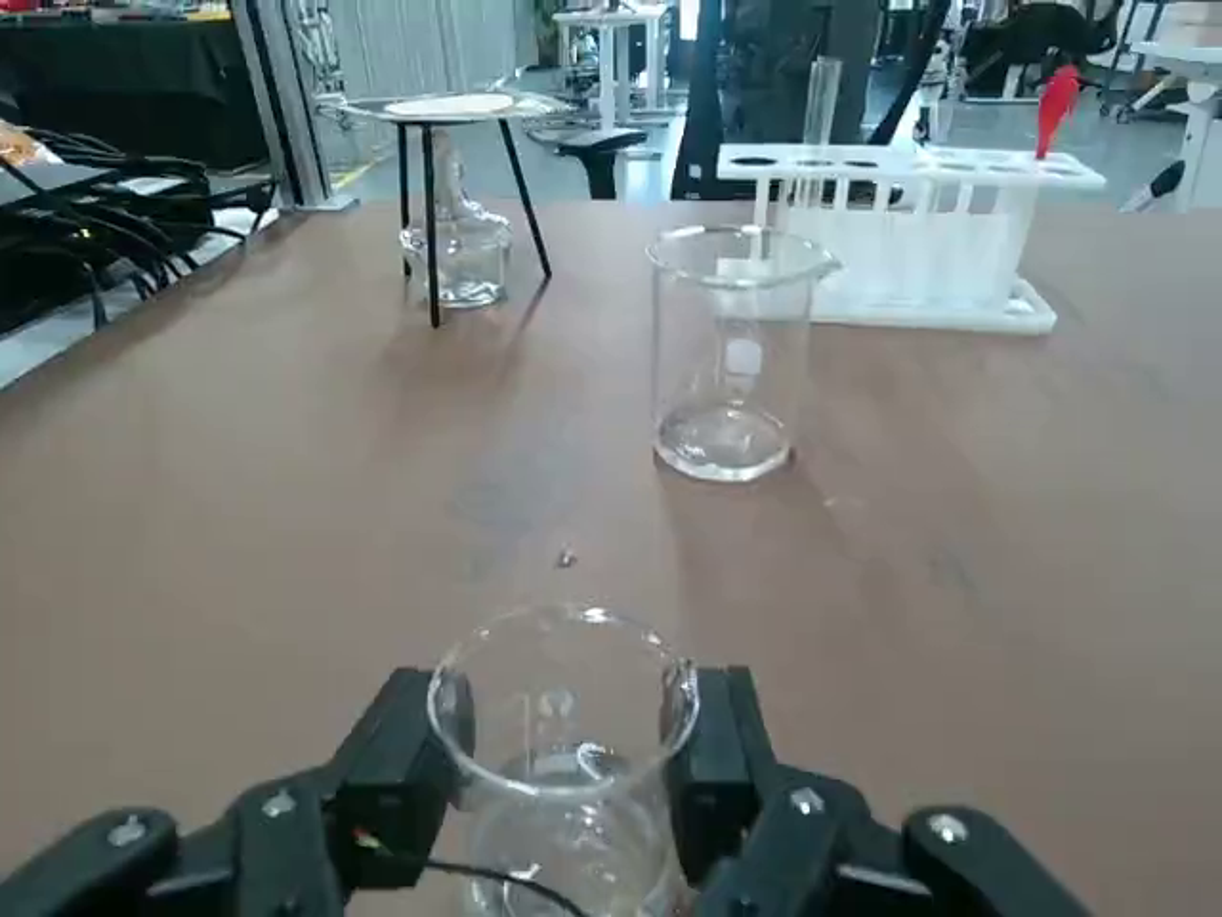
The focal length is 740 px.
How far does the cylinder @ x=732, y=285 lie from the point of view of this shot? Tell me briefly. 11.2 inches, roughly.
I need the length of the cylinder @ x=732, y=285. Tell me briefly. Best guess, 4.6 inches.
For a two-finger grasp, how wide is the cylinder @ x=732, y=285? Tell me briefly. 2.6 inches, roughly.
